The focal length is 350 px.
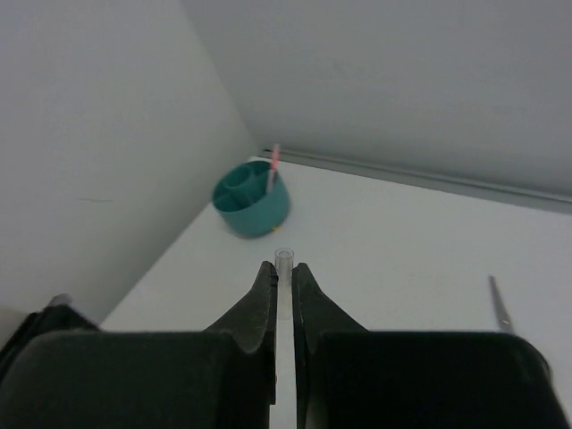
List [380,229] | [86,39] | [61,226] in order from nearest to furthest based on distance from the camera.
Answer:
1. [380,229]
2. [86,39]
3. [61,226]

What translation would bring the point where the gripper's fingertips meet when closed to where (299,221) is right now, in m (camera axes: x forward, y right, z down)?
(0.573, 0.021, -0.015)

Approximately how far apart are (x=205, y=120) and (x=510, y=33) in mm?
685

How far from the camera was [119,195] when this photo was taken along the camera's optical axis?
79.4 centimetres

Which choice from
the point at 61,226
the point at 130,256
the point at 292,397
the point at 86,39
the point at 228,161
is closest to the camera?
the point at 292,397

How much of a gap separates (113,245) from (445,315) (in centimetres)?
70.9

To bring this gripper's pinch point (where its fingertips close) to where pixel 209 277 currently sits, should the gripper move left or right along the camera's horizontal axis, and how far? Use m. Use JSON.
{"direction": "left", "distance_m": 0.161}

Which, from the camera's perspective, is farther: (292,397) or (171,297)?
(171,297)

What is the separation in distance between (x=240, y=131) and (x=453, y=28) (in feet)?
2.078

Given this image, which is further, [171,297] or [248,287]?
[171,297]

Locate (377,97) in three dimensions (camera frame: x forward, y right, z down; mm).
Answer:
(671, 167, -228)

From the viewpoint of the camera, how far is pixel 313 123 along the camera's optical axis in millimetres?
838

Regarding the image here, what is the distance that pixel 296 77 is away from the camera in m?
0.757

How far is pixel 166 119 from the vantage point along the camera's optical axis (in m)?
0.836

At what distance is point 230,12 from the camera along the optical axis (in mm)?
731

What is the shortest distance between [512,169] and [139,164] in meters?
0.767

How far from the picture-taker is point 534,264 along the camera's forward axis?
1.617 feet

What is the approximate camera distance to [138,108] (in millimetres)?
779

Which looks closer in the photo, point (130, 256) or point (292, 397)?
point (292, 397)

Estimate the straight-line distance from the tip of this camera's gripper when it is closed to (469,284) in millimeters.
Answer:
450

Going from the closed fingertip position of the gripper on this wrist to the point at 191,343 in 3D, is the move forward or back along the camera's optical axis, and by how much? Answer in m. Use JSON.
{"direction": "back", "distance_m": 0.115}

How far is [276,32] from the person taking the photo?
697mm

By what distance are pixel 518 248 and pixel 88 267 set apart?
0.837 meters

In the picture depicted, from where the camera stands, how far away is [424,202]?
25.06 inches

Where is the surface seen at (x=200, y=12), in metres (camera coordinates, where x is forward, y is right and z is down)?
(0.780, -0.201, -0.457)

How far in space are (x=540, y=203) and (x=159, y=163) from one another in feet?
2.571

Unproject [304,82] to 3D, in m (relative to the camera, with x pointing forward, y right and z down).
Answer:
(0.754, 0.030, -0.289)
